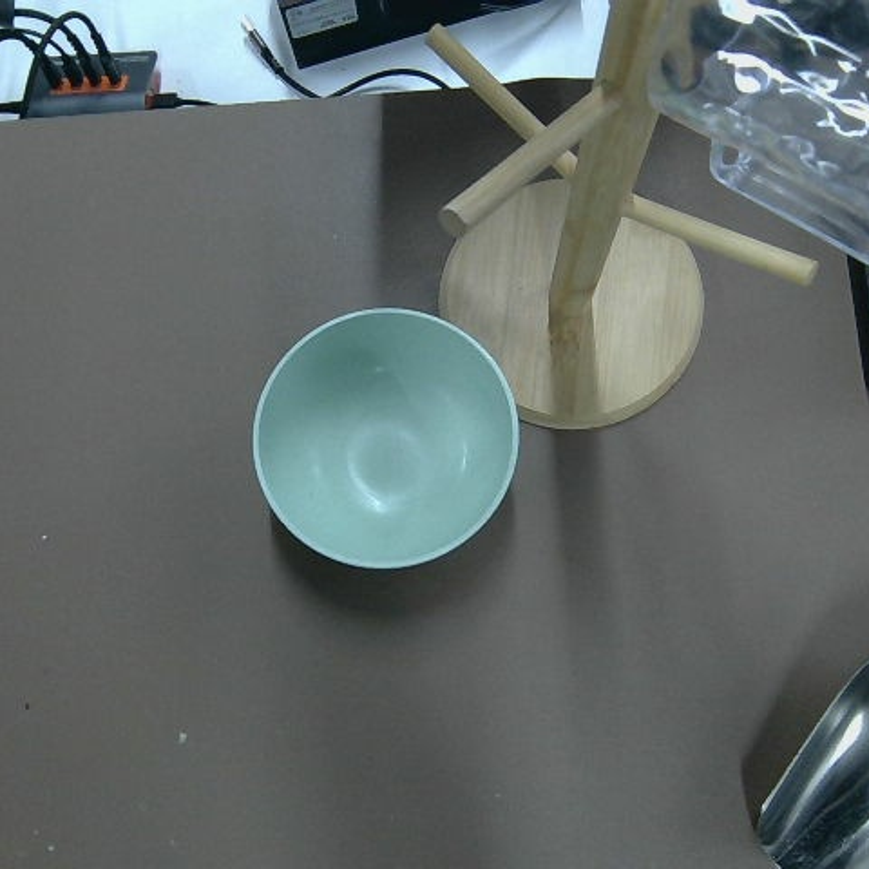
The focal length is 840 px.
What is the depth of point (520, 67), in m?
0.648
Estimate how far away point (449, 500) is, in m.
0.456
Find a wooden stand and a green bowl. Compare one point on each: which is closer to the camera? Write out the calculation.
Wooden stand: pixel (571, 276), depth ≈ 42.7 cm
Green bowl: pixel (386, 435), depth ≈ 47.7 cm
Compare the depths: 42.7 < 47.7
Answer: wooden stand
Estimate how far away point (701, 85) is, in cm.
21.4
